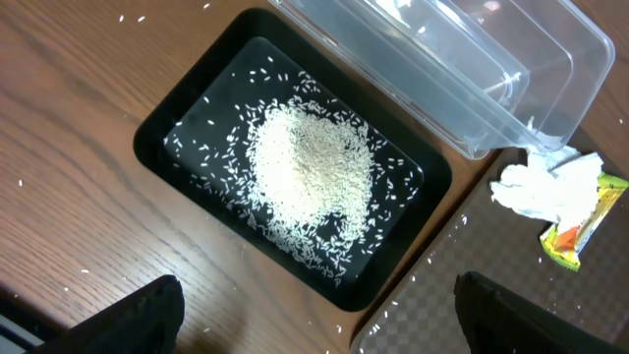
Q: How far must the end effector move forward until its tips are level with the yellow-green-orange snack wrapper at (564, 245)? Tell me briefly.
A: Still 9.3in.
Q: How far away along the pointing direction is the white tissue at (546, 190) from the gripper fingertips? Tell me briefly.
A: Roughly 10.1in.
Q: For alignment with the white tissue at (546, 190), what lateral step should the arm take? Tell me briefly.
A: Best guess: 10.6in to the right.
Q: For the yellow-green-orange snack wrapper at (564, 245), what's the left/right correction for the gripper? Tell me briefly.
A: Best guess: 11.8in to the right.
